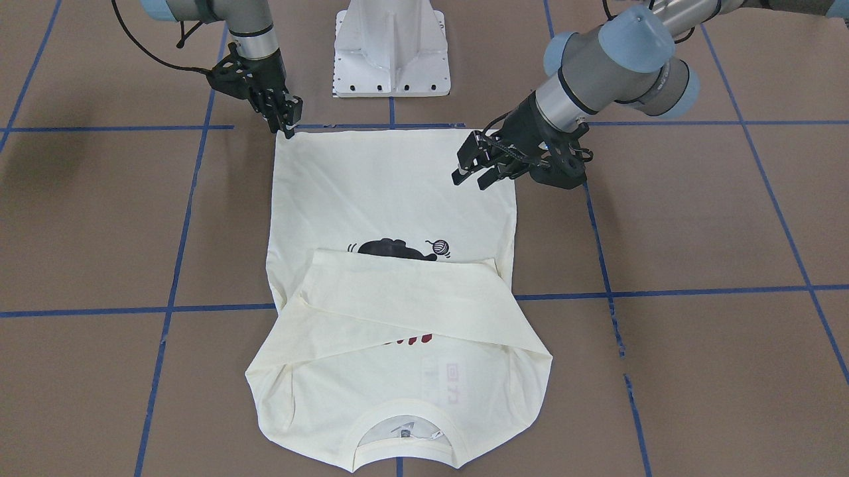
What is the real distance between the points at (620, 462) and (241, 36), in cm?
93.3
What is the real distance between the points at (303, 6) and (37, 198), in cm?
71.3
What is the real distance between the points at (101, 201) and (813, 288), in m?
1.389
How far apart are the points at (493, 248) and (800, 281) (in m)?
0.597
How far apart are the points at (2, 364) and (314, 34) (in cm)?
89.2
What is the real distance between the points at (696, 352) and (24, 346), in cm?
115.7
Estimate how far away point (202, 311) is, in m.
0.810
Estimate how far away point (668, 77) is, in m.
0.553
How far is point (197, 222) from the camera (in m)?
0.880
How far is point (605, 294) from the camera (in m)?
0.855
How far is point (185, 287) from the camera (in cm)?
82.6
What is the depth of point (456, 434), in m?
0.740
